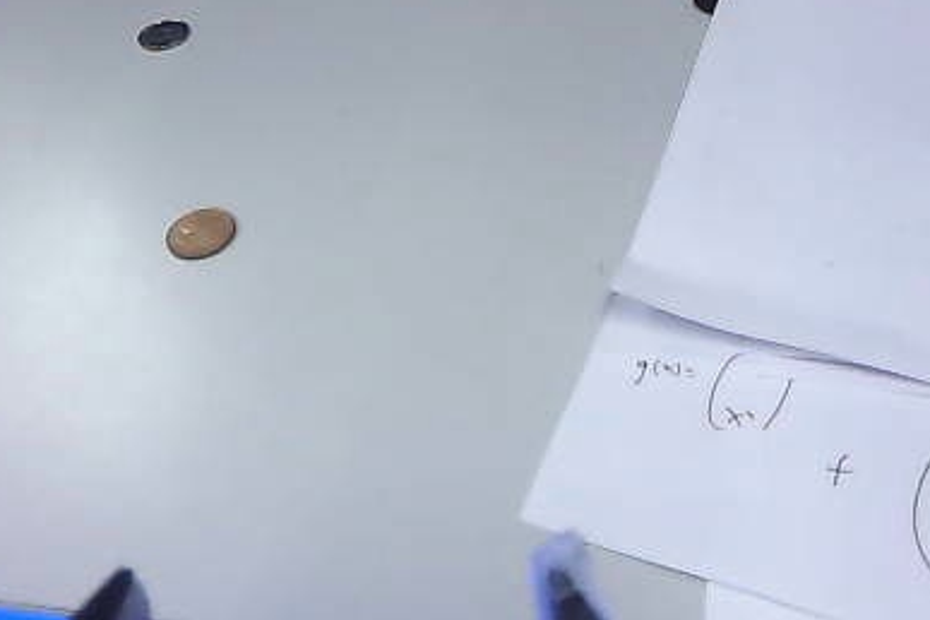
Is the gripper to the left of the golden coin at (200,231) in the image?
no
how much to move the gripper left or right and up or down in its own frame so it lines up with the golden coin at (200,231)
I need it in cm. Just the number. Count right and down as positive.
-6.6, 10.2
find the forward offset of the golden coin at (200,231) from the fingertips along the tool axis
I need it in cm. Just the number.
19.5
